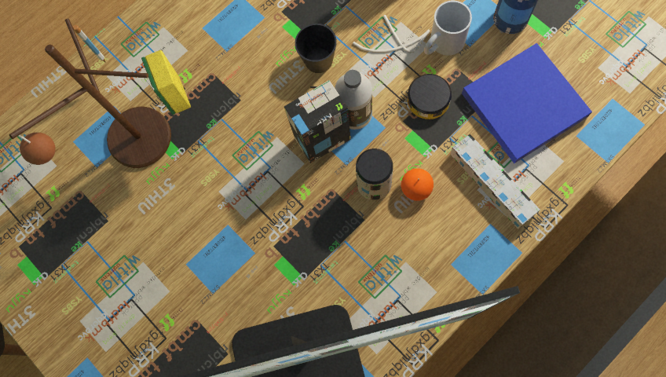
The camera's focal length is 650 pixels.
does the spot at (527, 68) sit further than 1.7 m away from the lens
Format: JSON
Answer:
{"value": false}
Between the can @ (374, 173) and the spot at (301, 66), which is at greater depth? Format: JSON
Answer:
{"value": "spot at (301, 66)"}
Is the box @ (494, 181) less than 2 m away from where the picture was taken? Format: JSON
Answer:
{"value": true}
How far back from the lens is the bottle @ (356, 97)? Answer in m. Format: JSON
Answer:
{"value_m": 1.17}
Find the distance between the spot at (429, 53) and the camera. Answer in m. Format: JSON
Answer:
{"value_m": 1.28}
